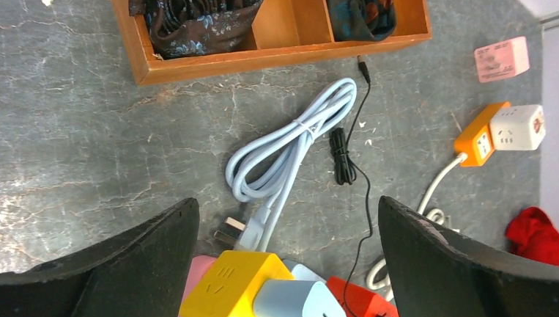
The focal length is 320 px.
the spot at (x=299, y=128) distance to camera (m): 0.299
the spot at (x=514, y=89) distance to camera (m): 0.637
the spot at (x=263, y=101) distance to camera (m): 0.314
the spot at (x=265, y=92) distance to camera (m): 0.316
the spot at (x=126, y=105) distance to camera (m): 0.248
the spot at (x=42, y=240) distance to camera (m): 0.218
